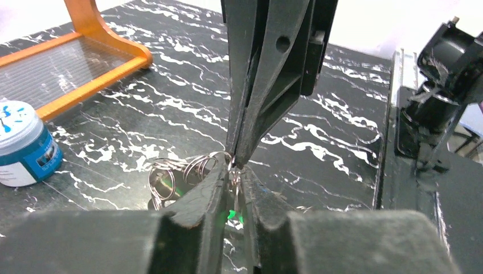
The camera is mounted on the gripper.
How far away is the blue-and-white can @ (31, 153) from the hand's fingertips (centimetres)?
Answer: I'd put it at 23 cm.
